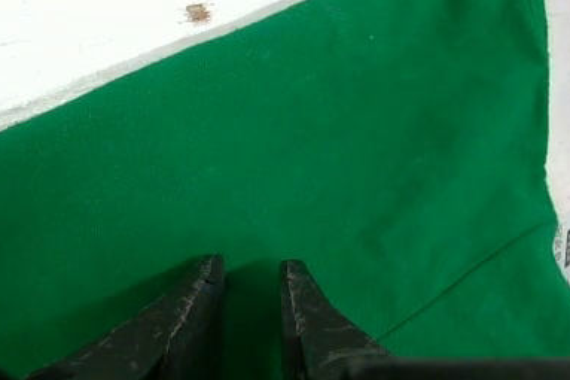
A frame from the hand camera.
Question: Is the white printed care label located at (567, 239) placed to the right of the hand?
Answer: Yes

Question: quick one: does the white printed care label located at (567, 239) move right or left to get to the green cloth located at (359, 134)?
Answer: Left

